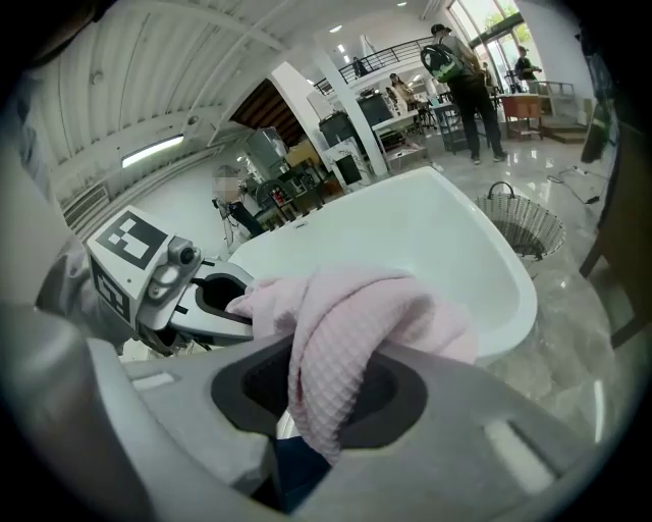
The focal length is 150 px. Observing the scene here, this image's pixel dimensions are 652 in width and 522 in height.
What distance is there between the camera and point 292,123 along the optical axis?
3.339 m

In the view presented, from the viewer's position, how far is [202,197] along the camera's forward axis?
3069 mm

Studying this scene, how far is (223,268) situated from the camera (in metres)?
0.167

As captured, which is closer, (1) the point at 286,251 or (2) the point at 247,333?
(2) the point at 247,333

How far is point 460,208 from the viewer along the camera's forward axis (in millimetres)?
322

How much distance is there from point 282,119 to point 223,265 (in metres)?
4.621

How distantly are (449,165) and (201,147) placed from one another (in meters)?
5.023

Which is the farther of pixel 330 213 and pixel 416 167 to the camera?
pixel 416 167

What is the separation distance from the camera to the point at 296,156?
261.2 cm

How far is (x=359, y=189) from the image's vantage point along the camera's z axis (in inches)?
90.69

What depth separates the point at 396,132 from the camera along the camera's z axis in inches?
81.08

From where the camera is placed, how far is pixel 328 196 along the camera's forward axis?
2.926 m

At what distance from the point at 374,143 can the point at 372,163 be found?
34.2cm

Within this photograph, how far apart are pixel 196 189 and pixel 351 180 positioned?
363.3cm

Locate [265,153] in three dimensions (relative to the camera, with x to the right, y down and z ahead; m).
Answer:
(-1.243, -2.259, 2.860)

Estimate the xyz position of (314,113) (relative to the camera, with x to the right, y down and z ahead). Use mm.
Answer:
(-185, -3150, 2644)

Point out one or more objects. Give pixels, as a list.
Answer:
- wire basket (523, 226)

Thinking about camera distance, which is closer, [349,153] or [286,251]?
[286,251]
